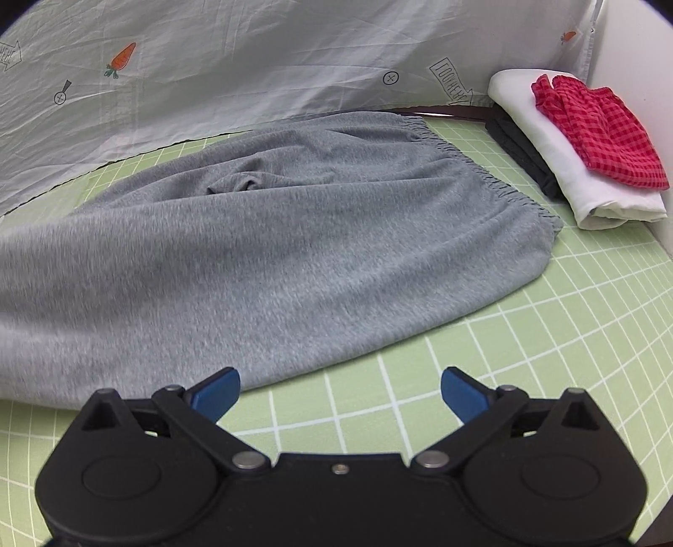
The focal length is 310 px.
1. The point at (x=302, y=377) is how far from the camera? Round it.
Approx. 20 centimeters.
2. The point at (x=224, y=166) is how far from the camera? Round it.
Approx. 33 centimeters.
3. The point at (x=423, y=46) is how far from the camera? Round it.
Approx. 37 centimeters.
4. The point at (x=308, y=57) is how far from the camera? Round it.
Approx. 39 centimeters.
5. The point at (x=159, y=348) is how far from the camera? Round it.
Approx. 20 centimeters.
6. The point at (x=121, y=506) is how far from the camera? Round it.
Approx. 3 centimeters.
